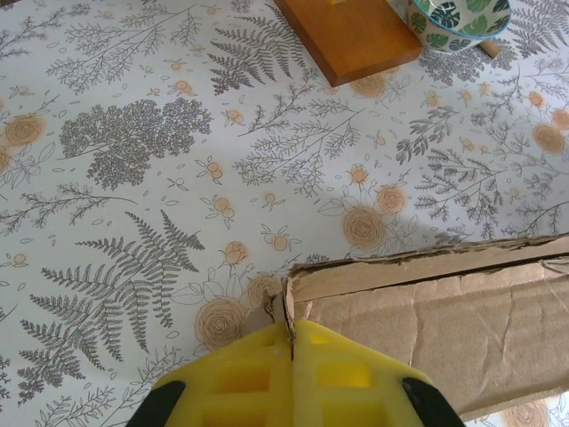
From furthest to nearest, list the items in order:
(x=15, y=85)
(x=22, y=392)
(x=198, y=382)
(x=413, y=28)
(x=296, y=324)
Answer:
(x=413, y=28) > (x=15, y=85) > (x=22, y=392) > (x=296, y=324) > (x=198, y=382)

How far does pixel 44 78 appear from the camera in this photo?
31.8cm

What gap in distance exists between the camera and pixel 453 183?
0.346 m

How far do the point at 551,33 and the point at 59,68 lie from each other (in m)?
0.597

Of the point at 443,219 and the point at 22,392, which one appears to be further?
the point at 443,219

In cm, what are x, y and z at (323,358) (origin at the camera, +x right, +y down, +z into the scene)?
(0.7, 3.0, 7.2)

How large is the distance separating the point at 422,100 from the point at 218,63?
8.84 inches

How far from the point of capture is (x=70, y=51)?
33.4cm

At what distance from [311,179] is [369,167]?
60 mm

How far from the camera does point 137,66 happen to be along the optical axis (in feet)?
1.114

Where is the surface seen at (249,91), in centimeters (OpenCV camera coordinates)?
(-3.9, -12.4, 34.9)

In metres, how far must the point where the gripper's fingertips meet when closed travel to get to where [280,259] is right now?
0.196

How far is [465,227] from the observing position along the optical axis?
32.9 centimetres

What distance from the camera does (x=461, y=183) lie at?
34.8 centimetres

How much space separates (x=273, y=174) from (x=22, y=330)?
8.81 inches

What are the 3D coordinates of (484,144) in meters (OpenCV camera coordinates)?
(0.213, -0.075, 0.371)

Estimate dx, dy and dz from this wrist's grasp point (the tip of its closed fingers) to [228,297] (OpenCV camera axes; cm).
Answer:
(-4.8, 3.1, 17.8)

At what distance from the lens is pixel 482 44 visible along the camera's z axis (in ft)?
1.384

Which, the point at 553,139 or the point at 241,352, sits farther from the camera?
the point at 553,139

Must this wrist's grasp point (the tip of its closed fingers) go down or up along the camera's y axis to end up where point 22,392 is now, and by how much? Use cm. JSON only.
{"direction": "down", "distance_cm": 8.5}

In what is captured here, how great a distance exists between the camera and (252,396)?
6.2 cm

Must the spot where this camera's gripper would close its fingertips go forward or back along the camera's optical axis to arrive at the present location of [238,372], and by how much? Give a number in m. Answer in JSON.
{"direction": "back", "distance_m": 0.021}

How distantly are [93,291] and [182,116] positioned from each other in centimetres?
17.2

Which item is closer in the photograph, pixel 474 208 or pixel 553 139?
pixel 474 208

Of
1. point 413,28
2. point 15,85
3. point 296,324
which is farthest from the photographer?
point 413,28

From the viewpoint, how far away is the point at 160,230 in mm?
283
